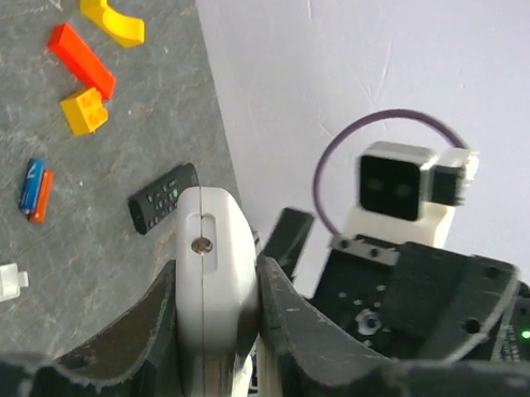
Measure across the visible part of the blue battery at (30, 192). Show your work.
Physical span: about 4.3 cm
Edge pixels: (26, 214), (38, 159)
Apparent span = sqrt((38 - 26)^2 + (214 - 159)^2) = 56 px
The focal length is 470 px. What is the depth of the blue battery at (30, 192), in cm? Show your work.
Distance from the camera = focal length * physical span / apparent span = 470 * 4.3 / 56 = 36.1 cm
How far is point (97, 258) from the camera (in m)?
0.424
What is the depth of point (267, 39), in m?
0.737
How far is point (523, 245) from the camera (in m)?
0.732
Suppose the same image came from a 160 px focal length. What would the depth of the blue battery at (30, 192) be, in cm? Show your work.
Distance from the camera = focal length * physical span / apparent span = 160 * 4.3 / 56 = 12.3 cm
